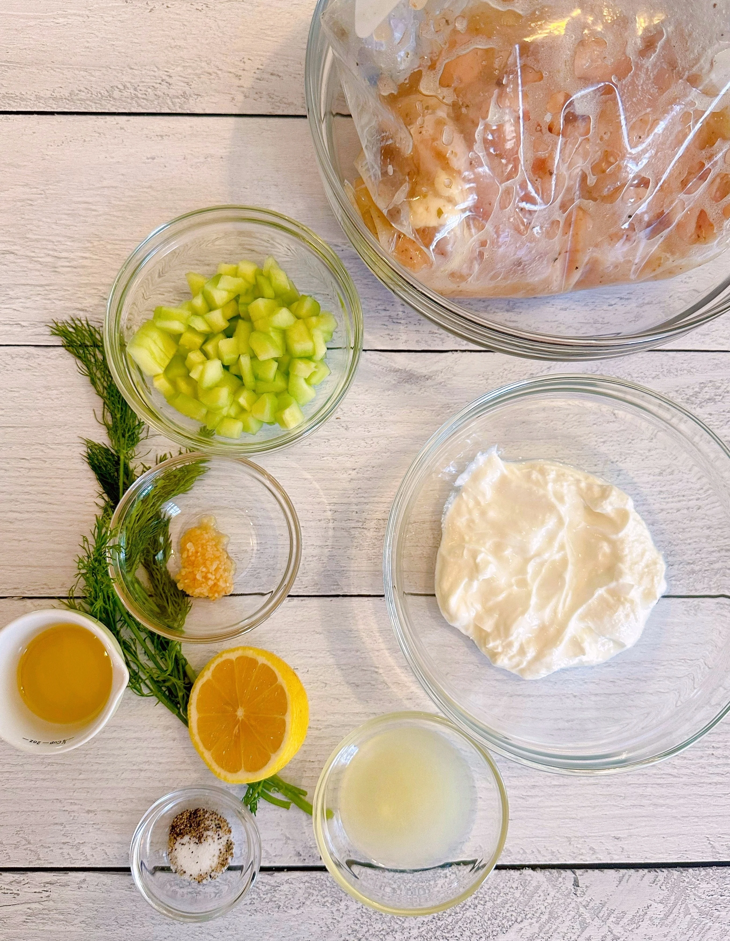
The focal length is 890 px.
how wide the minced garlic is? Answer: 0.9 inches
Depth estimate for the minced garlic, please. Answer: 16.4 inches
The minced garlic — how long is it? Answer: 1.5 inches
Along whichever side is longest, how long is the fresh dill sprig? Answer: 9.7 inches
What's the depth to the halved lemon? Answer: 15.7 inches
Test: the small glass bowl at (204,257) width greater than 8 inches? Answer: Nope
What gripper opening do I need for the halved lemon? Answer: 2.4 inches
